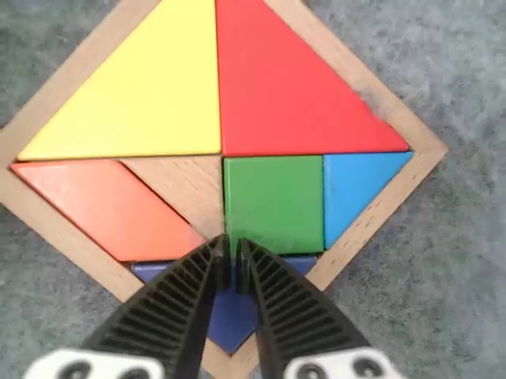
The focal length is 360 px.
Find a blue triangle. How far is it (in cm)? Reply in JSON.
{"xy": [356, 178], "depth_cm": 14.5}
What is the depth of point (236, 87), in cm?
14.0
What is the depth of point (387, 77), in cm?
14.4
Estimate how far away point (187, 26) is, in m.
0.138
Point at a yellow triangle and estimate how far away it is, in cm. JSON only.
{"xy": [148, 103], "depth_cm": 13.8}
